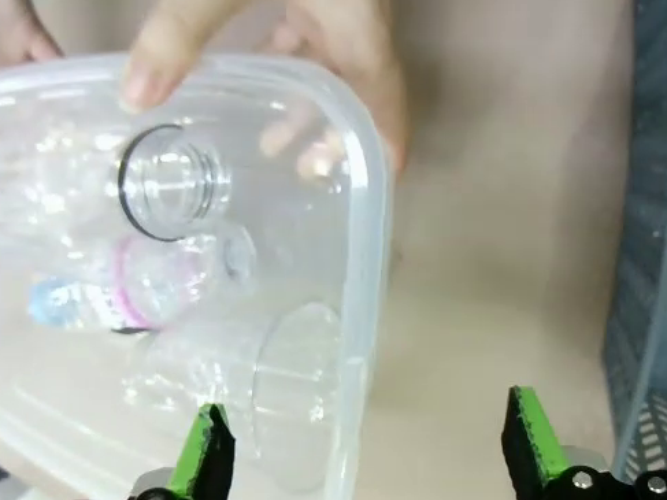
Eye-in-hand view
Question: what is distance of pixel (410, 337) to the camera
Tell me briefly.
Answer: From the lens, pixel (410, 337) is about 327 millimetres away.

Question: Camera distance of pixel (554, 58)? Tell me briefly.
Answer: The distance between the lens and pixel (554, 58) is 266 millimetres.

Question: What's the distance from my viewpoint to pixel (395, 223)? Tell me briefly.
Answer: The z-distance from the camera to pixel (395, 223) is 317 millimetres.

